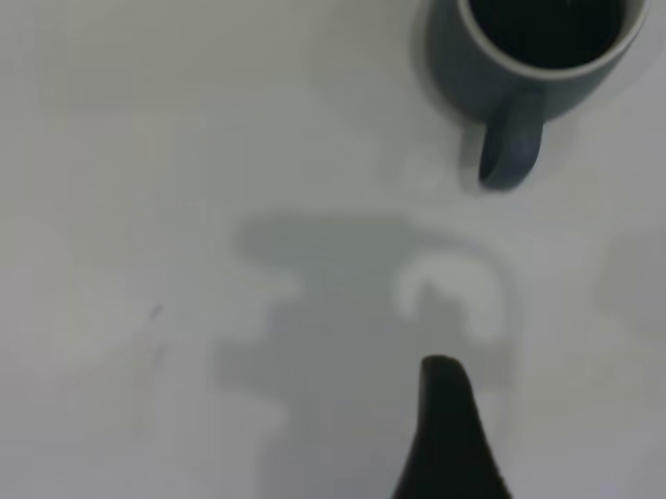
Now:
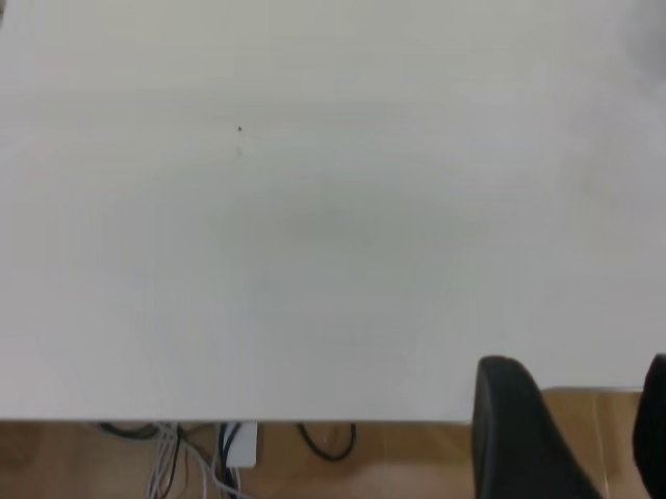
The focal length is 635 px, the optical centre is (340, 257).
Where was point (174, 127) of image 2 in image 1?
[64, 314]
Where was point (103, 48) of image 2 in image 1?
out of view
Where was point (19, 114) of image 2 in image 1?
out of view
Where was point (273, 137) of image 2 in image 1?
[206, 307]
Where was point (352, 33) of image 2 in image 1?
[287, 113]
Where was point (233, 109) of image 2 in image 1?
[140, 272]
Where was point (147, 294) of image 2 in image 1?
out of view
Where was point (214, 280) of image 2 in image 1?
out of view
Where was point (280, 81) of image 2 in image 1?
[198, 214]
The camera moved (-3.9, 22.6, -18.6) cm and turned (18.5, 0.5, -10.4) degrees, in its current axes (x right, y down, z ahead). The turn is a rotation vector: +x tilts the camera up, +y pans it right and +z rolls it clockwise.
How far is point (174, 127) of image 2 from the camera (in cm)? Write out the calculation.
In image 1: (64, 314)
Lens distortion: small
Corrected for the turn = (64, 314) rotated by (-18.5, -0.5, 10.4) degrees = (11, 476)
Shift in y = 476 - 127 = 349 px
Pixels from centre = 476 - 257 = 219 px
Depth = (focal length × move down - pixels from centre × move ahead) / shift = (635 × 22.6 - 219 × (-18.6)) / 349 = (14351 - (-4073.4)) / 349 = 18424.4 / 349 = 52.8 cm
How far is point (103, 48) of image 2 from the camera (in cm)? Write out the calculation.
In image 1: out of view, so can't triangulate
Depth ≈ 55.5 cm
